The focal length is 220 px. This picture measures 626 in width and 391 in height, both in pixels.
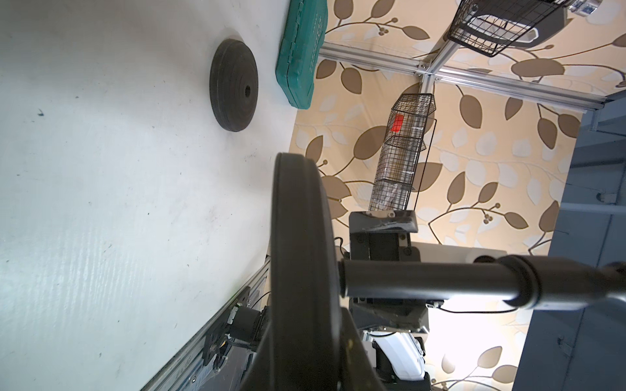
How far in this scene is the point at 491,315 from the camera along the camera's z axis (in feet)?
2.484

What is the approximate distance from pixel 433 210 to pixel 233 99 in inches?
28.49

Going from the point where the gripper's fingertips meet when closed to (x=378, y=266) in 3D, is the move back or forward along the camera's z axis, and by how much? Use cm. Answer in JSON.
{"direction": "forward", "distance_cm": 2.9}

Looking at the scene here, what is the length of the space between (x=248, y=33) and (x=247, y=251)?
415 millimetres

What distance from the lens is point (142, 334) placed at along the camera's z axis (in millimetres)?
244

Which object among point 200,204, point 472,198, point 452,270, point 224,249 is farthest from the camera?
point 472,198

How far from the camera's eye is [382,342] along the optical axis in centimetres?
36.7

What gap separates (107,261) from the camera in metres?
0.184

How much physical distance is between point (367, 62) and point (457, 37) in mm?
425

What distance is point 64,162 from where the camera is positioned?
14.0 cm

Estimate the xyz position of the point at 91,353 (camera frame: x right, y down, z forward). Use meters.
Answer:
(-0.191, 0.128, 0.188)

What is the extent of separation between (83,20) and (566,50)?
0.916m

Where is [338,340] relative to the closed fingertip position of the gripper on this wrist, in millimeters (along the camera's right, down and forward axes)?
(8, -10, -30)

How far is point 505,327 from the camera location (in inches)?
29.66

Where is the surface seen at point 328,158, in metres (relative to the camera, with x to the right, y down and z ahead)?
(0.060, -0.124, 0.793)

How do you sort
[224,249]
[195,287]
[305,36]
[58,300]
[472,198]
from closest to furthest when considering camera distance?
1. [58,300]
2. [195,287]
3. [224,249]
4. [305,36]
5. [472,198]

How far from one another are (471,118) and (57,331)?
995mm

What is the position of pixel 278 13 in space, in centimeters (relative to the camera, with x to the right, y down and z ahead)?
(-6.3, -32.0, 40.9)

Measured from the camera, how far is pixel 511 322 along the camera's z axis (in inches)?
29.58

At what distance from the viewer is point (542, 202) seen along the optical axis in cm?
73.1

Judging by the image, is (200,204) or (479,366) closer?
(200,204)

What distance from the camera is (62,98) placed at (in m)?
0.133

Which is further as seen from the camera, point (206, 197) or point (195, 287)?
point (195, 287)

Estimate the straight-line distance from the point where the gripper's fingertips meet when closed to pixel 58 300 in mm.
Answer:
192

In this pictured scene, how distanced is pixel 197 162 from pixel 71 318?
169mm

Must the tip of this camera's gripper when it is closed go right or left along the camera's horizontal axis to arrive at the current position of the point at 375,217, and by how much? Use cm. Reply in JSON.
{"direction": "right", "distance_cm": 6.3}

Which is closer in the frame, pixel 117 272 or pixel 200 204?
pixel 117 272
